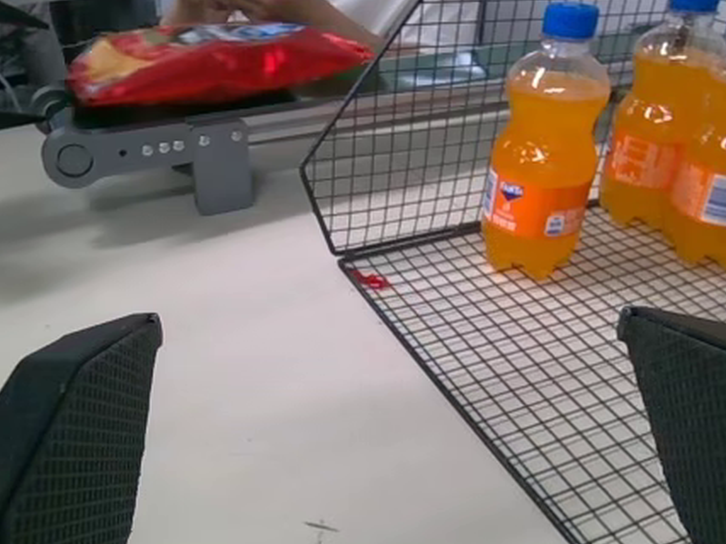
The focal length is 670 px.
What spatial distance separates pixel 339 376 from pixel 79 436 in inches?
11.12

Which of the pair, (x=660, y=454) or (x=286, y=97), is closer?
(x=660, y=454)

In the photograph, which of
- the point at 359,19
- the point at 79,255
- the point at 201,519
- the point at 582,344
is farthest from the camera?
the point at 359,19

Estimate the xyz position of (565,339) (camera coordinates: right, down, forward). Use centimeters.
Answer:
(11.4, 3.8, 38.3)

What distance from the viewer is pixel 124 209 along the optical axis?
50.7cm

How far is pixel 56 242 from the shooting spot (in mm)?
464

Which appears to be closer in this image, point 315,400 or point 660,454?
point 660,454

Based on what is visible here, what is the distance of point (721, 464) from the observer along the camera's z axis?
7.8 cm

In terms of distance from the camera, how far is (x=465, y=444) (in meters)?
0.31

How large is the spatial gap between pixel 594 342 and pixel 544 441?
8.8 centimetres

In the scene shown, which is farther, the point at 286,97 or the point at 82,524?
the point at 286,97

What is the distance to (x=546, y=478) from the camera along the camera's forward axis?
0.30 metres

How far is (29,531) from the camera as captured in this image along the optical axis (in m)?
0.06

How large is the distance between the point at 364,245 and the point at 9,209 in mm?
279

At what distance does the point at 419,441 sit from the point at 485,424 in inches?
1.37

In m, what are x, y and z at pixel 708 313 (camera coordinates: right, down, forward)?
(0.205, 0.025, 0.408)

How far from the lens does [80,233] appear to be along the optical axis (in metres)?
0.47

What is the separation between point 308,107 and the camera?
506mm

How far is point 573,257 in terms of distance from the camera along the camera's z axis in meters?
0.46

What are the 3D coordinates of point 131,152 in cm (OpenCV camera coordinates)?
(-15.7, -8.2, 45.1)

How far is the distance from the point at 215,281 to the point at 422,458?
0.619 feet

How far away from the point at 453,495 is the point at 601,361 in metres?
0.13

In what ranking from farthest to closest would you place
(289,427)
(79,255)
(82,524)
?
(79,255)
(289,427)
(82,524)
